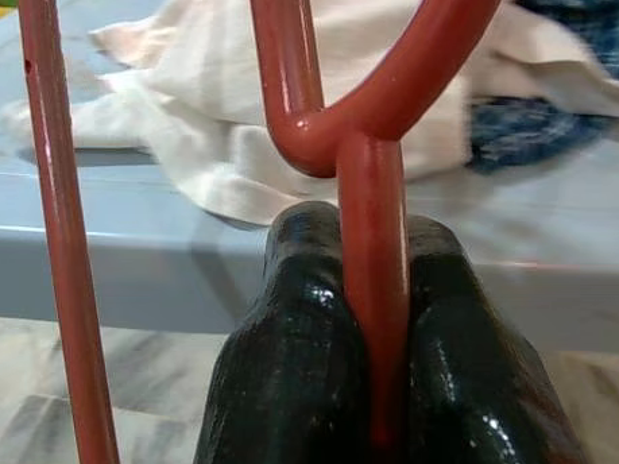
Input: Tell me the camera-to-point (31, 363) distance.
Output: The camera is 106.6 cm from point (31, 363).
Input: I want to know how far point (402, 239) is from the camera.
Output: 6.3 cm or so.
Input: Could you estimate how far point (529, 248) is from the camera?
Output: It's 19.0 cm away.
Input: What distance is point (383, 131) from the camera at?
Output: It's roughly 6.2 cm from the lens.
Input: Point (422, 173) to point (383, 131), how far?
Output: Just about 16.0 cm.
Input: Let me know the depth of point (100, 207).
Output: 20.0 cm, roughly.
